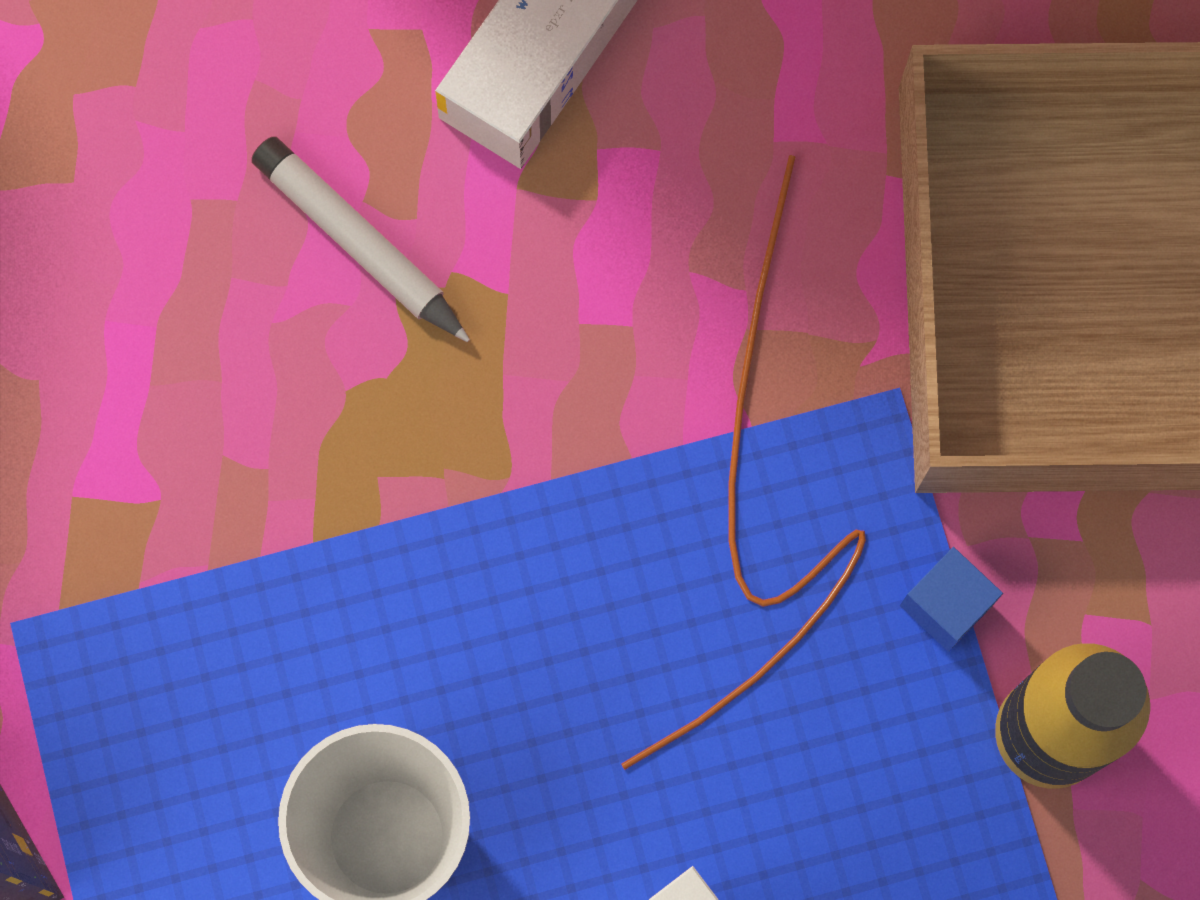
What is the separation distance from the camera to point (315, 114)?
4.208 feet

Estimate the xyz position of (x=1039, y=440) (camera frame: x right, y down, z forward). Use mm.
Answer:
(198, -4, 1246)

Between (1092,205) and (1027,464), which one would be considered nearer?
(1027,464)

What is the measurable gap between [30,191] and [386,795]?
12.80 inches

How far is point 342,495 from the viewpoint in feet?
4.07

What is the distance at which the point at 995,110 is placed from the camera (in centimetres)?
128.1

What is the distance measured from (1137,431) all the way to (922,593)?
0.434 ft

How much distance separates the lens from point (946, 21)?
4.252 feet

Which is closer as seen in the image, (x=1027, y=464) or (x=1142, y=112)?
(x=1027, y=464)

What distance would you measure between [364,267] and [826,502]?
0.23 metres

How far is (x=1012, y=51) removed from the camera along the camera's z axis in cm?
123.4

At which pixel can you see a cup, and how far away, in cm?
(374, 816), 120.3 cm

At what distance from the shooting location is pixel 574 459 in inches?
49.08

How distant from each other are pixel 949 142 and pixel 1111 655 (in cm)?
29.3

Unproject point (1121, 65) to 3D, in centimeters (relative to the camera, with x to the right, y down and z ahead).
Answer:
(23.6, -17.4, 125.0)

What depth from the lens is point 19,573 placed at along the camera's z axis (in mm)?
1232

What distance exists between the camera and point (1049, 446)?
1245 millimetres
